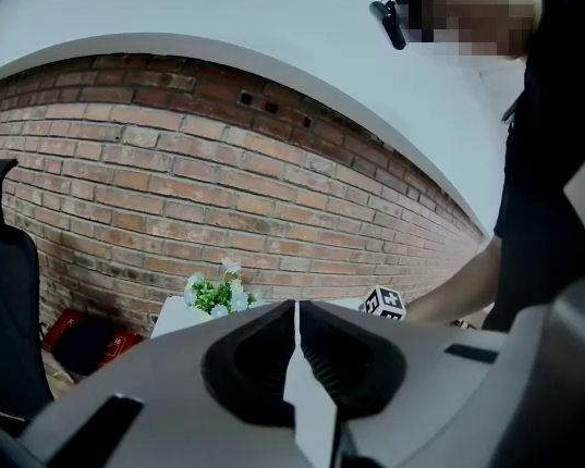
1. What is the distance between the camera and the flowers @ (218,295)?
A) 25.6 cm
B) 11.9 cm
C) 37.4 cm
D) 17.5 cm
C
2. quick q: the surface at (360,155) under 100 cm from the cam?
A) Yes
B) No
A
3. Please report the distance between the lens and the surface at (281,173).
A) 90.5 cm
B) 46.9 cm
B
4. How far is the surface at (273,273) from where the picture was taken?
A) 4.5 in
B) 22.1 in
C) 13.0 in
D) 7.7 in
B
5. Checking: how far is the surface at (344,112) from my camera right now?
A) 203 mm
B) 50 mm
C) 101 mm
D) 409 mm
D
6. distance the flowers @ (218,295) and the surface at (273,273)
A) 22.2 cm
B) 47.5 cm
A
